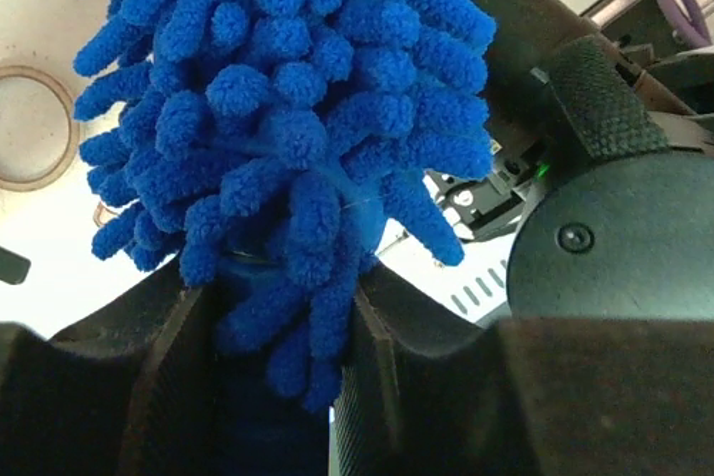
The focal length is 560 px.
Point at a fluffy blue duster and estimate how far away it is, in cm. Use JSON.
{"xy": [297, 42], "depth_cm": 10.2}
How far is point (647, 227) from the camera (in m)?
0.107
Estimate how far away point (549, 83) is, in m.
0.170
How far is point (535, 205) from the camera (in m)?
0.120
